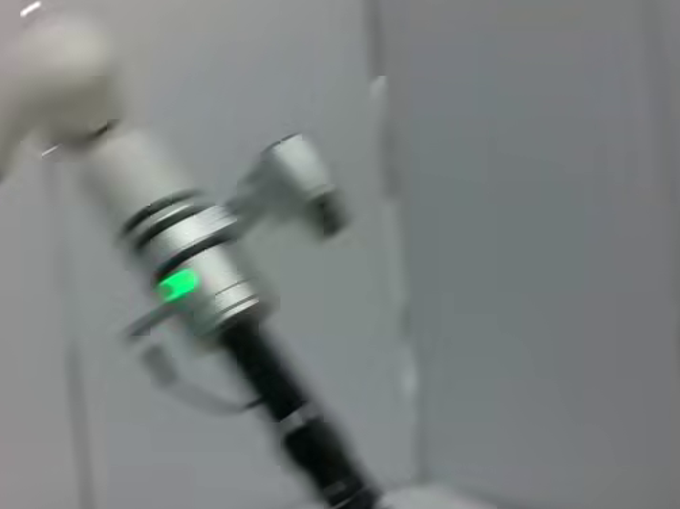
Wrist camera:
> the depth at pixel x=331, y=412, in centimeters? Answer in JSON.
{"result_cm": 100.7}
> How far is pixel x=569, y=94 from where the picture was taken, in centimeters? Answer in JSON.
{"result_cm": 77.0}
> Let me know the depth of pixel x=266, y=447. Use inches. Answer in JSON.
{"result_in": 38.1}
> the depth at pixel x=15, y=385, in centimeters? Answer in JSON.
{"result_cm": 85.3}
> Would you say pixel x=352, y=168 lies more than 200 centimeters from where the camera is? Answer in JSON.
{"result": false}
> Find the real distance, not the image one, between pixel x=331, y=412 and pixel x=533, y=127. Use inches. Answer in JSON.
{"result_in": 16.7}
